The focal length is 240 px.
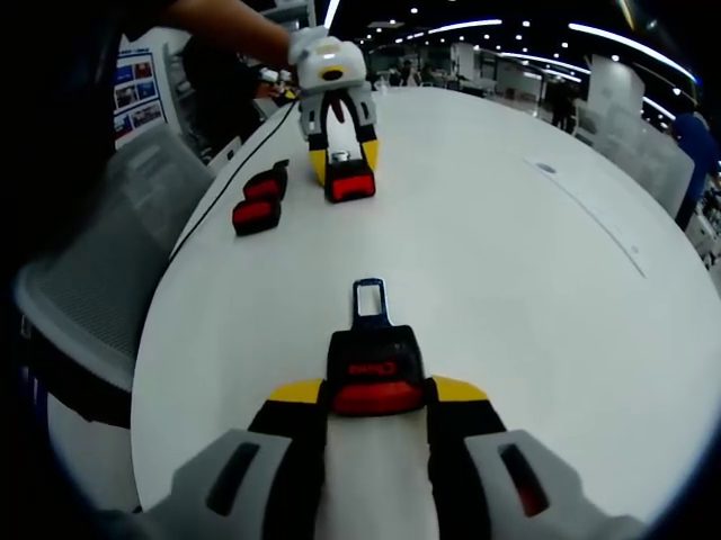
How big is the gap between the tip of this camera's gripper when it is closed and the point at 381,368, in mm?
27

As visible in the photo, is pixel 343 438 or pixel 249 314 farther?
pixel 249 314

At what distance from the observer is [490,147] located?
1.177 feet

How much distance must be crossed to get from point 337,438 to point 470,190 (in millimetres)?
277

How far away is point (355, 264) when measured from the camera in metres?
0.189

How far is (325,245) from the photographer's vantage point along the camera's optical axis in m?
0.207

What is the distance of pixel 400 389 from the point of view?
99 mm

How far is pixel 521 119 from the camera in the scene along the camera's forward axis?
62.0 cm

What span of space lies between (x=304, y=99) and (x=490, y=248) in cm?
26.8

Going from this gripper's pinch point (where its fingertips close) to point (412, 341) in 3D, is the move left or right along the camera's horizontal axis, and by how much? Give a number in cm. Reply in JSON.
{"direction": "right", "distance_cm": 1.9}

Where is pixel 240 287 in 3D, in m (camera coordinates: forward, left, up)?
(0.185, 0.112, -0.010)

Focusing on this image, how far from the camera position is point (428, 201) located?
0.241 m

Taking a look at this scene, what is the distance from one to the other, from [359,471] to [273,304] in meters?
0.131

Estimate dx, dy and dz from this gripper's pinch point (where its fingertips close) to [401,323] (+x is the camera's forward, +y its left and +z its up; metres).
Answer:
(0.026, -0.017, 0.031)

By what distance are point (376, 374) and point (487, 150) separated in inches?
16.76

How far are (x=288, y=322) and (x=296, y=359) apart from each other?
0.030 m

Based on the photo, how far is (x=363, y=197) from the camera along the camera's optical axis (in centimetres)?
25.1

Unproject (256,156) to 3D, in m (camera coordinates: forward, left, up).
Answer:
(0.431, 0.247, 0.260)

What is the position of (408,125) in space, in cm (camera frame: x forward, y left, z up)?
(46.9, -9.2, 35.0)

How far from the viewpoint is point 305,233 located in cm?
22.3

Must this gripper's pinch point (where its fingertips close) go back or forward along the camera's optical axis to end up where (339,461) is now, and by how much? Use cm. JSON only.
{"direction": "back", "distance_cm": 2.8}

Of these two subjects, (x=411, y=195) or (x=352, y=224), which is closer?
(x=352, y=224)

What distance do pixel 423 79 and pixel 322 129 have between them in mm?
6076

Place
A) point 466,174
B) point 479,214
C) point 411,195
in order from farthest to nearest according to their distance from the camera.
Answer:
1. point 466,174
2. point 411,195
3. point 479,214

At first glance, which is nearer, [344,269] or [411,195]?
[344,269]

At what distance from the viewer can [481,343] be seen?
0.135 meters

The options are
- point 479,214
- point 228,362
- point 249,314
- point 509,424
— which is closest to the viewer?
point 509,424
